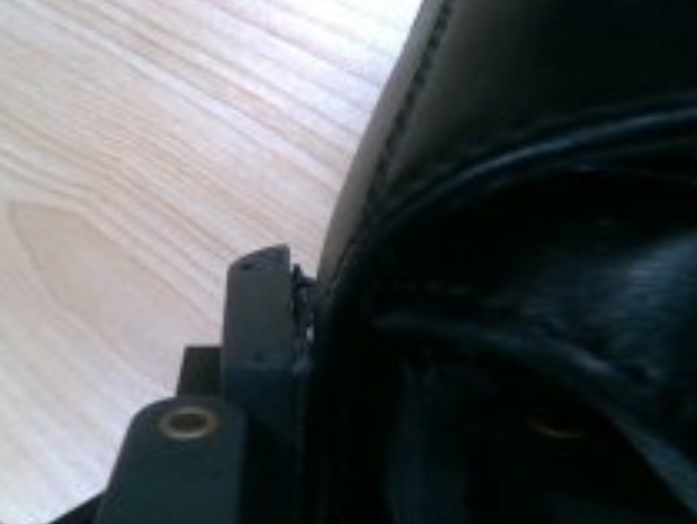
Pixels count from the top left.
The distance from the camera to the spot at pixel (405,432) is 8.4 centimeters.
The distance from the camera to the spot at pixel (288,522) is 8.3 centimeters.
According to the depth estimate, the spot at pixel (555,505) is 6.5 centimeters from the camera.
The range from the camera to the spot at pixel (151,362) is 17.3 centimeters.
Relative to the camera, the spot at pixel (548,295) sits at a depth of 7.3 centimeters.
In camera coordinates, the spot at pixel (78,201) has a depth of 18.6 centimeters.
